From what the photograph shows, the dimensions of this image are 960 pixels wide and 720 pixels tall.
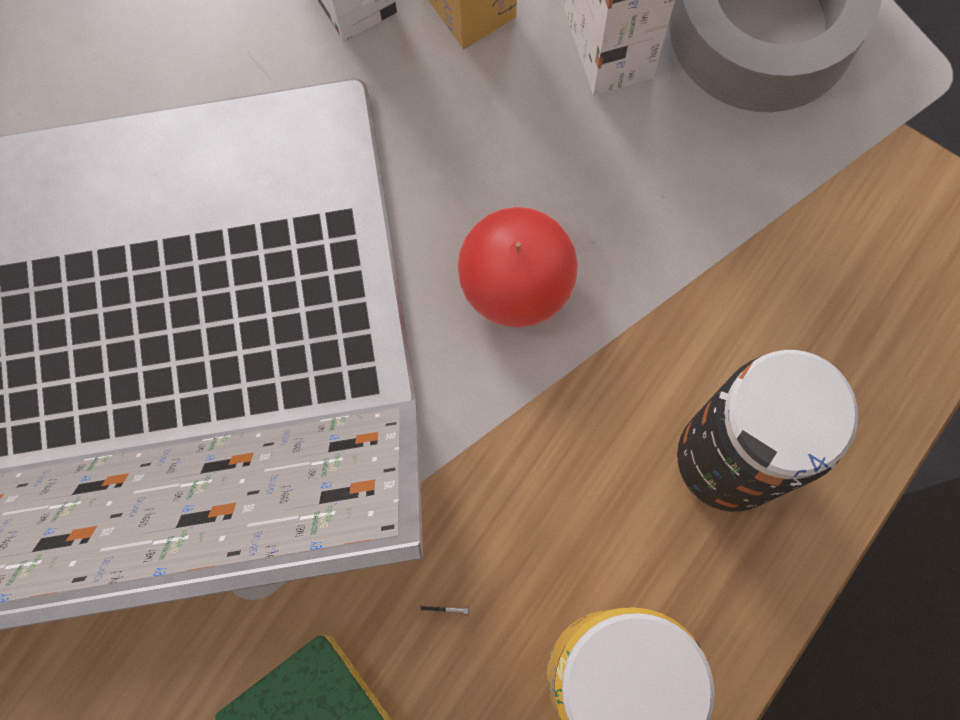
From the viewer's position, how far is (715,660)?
0.626 meters

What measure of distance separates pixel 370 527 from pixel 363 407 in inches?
6.44

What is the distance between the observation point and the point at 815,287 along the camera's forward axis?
0.671 meters

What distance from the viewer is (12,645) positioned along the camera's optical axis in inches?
25.01

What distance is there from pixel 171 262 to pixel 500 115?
0.696ft

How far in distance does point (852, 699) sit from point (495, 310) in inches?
24.72

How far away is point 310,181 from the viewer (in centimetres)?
67.8

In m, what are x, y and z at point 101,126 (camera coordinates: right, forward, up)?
(-0.224, 0.688, 0.138)

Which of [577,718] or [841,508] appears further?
[841,508]

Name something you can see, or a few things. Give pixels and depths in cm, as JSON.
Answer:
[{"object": "bolt", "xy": [447, 609], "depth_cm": 63.1}]

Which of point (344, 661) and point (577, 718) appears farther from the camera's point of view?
point (344, 661)

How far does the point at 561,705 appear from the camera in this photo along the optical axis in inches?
20.37

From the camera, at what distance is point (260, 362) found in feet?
2.144

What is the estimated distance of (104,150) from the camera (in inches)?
26.96

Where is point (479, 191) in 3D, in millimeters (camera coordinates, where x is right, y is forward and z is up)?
(0, 687, 100)

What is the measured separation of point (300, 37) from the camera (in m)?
0.711

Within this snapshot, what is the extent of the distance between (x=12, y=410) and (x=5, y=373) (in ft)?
0.073
